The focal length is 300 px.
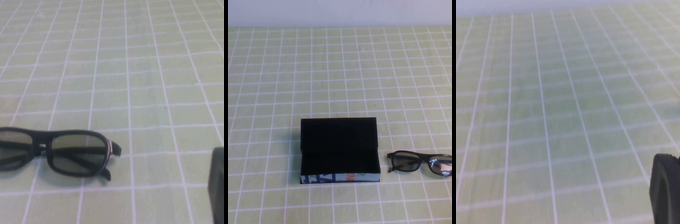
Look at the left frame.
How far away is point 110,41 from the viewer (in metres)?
0.53

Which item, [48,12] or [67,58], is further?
[48,12]

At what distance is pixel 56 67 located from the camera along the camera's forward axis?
0.48 metres

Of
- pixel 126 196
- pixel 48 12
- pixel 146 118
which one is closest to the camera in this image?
pixel 126 196

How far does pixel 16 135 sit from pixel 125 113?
134mm

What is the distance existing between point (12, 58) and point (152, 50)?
23.4cm

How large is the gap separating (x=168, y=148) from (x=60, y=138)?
0.389ft

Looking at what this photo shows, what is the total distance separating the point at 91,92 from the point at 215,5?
14.20 inches

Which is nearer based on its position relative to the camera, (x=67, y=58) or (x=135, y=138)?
(x=135, y=138)

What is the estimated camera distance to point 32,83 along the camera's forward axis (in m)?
0.45

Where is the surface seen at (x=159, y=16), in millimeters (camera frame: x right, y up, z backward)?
(93, 188, -596)

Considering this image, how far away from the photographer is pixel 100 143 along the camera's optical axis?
1.082 feet

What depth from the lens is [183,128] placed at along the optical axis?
0.35m

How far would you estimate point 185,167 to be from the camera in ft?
1.00

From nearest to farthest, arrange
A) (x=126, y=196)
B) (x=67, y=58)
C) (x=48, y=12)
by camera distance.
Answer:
(x=126, y=196), (x=67, y=58), (x=48, y=12)

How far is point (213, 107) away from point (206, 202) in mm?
140

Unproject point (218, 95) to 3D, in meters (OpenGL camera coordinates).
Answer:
(0.137, 0.021, -0.388)

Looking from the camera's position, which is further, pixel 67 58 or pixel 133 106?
pixel 67 58

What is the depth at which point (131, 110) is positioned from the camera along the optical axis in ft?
1.25

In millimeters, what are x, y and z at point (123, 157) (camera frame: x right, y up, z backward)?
(12, -49, -323)

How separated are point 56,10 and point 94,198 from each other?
1.621 ft

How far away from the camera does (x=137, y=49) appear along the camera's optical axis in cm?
50.1

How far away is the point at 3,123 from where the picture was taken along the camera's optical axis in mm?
385
